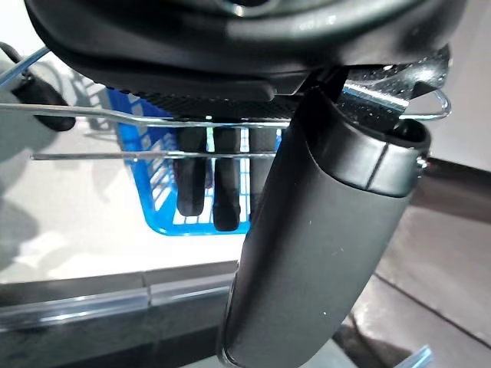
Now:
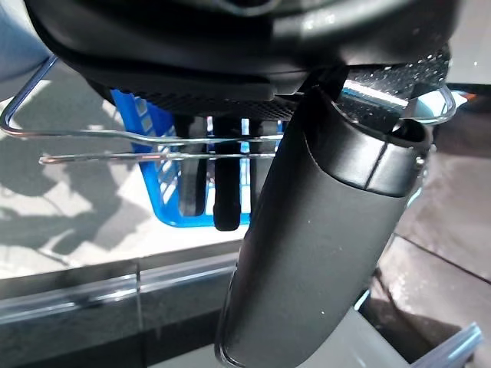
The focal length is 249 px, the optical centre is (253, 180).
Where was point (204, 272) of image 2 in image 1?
[207, 289]
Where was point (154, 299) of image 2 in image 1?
[159, 313]
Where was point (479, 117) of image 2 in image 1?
[436, 178]
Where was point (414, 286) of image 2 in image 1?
[375, 313]
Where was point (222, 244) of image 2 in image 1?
[219, 264]
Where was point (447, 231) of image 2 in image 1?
[406, 267]
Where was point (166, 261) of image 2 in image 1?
[169, 277]
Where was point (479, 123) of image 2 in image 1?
[435, 183]
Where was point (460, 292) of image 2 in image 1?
[413, 320]
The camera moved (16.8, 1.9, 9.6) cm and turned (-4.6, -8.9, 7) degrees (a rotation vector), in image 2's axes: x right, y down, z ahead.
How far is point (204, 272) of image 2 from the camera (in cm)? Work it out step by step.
In image 1: (207, 289)
Lens distortion: small
Without the rotation = (207, 289) rotated by (4.6, 8.9, -7) degrees = (259, 267)
Shift in x = 259 - 204 = 55 px
Pixels from centre = 259 - 253 = 6 px
Depth = (focal length * move right - pixels from centre * move ahead) / shift = (249 * 16.8 - 6 * 9.6) / 55 = (4183.2 - 57.6) / 55 = 4125.6 / 55 = 75.0 cm
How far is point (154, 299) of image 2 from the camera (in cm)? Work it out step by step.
In image 1: (159, 313)
Lens distortion: small
Without the rotation = (159, 313) rotated by (4.6, 8.9, -7) degrees = (218, 291)
Shift in x = 218 - 154 = 64 px
Pixels from centre = 218 - 253 = -35 px
Depth = (focal length * move right - pixels from centre * move ahead) / shift = (249 * 16.8 - (-35) * 9.6) / 64 = (4183.2 - (-336)) / 64 = 4519.2 / 64 = 70.6 cm
